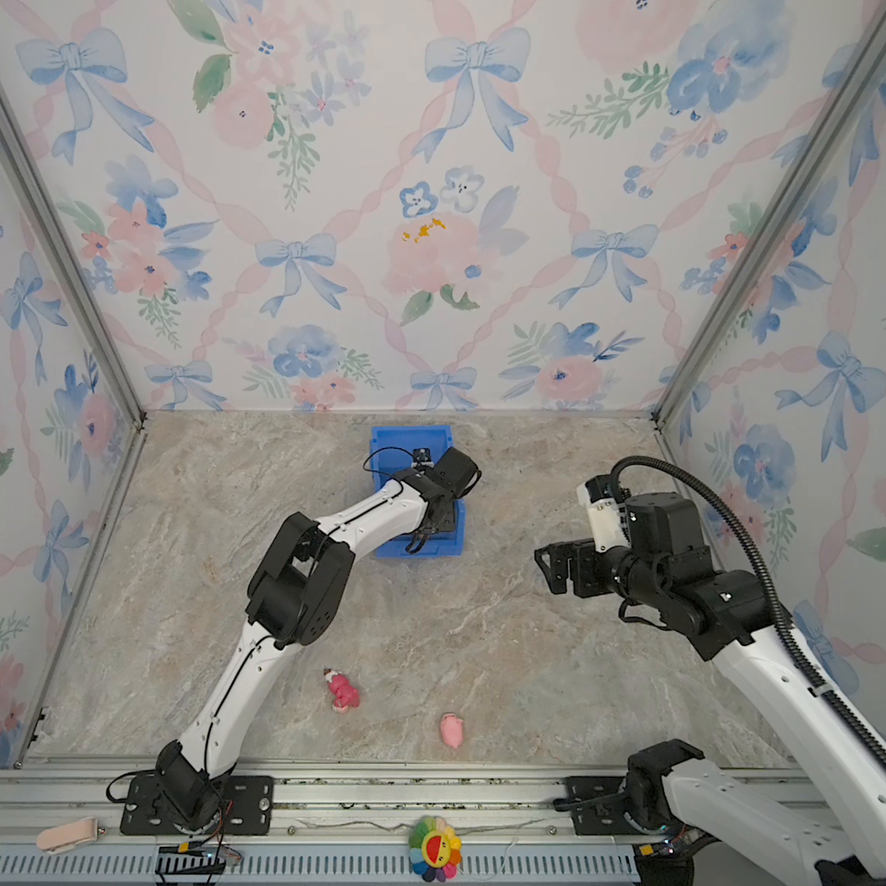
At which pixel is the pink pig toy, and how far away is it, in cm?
(452, 726), 80.8 cm
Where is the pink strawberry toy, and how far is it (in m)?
(343, 695), 0.818 m
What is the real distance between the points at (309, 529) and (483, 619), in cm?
44.0
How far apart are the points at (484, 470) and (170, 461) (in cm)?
65.0
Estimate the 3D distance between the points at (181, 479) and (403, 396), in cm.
50.6
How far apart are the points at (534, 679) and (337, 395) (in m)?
0.694
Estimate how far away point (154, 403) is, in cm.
124.5
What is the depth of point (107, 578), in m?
0.982
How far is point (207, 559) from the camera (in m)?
1.001
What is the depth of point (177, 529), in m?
1.042
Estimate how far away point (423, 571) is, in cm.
98.6
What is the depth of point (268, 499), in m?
1.085
